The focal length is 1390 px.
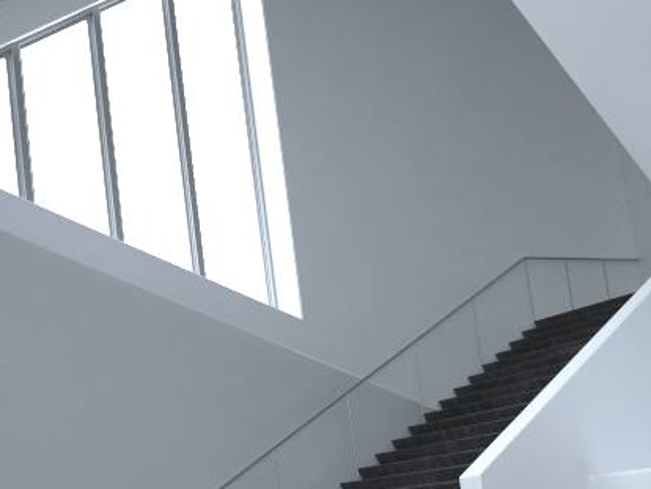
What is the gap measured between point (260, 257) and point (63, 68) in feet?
12.8

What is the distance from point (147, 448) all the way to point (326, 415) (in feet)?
10.1

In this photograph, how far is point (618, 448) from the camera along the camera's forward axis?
13951mm

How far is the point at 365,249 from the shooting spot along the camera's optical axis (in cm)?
2108

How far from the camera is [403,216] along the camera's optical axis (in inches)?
858

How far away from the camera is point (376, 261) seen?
2119cm

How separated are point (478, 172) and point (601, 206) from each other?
337 cm

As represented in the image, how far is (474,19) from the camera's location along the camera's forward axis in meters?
24.1

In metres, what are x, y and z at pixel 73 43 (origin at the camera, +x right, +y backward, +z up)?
(-3.37, -19.08, 2.70)

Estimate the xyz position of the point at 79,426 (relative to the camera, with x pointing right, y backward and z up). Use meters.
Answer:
(-2.95, -17.19, -2.20)

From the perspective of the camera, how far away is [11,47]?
1829 cm

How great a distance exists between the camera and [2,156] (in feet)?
59.0

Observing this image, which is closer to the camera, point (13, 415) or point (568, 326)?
point (13, 415)

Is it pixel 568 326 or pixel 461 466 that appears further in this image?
pixel 568 326

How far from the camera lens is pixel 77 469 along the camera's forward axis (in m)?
17.1

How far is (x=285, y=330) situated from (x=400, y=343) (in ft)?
7.39

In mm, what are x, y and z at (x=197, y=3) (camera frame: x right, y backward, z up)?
(-1864, -20696, 3533)

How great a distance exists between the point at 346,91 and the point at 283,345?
4.32 metres

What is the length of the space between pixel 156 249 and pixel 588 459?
7.85 metres

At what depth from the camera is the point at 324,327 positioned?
20198mm
